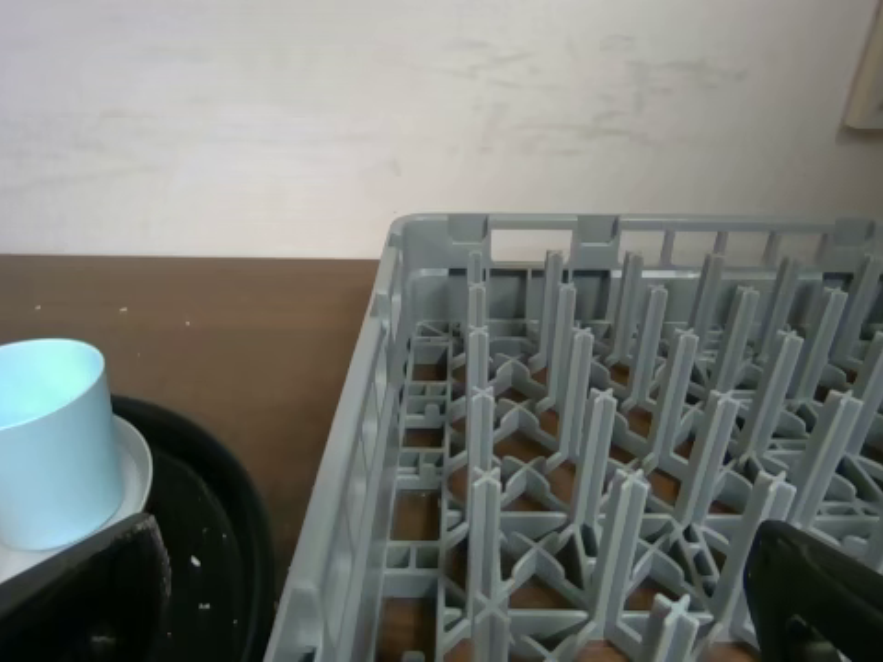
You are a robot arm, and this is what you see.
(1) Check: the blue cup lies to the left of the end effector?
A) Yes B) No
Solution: A)
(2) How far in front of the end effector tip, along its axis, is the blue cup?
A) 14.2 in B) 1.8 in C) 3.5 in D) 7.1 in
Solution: D)
